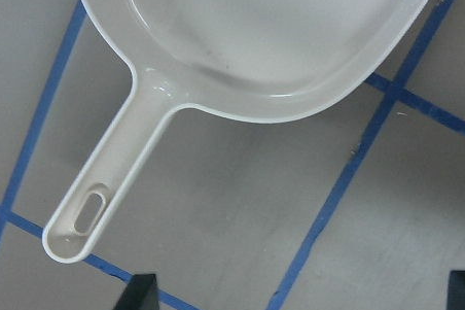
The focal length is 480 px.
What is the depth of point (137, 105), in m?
0.316
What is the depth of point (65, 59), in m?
0.373
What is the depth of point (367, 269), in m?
0.384
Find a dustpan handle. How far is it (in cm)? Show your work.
Position in the image: (70, 235)
Opposite edges: (56, 259), (162, 85)
Size in the image = sqrt((162 - 56)^2 + (259 - 85)^2) = 204 px
True size: about 13.0 cm
Depth = focal length * true size / size in the image = 480 * 13.0 / 204 = 30.6 cm
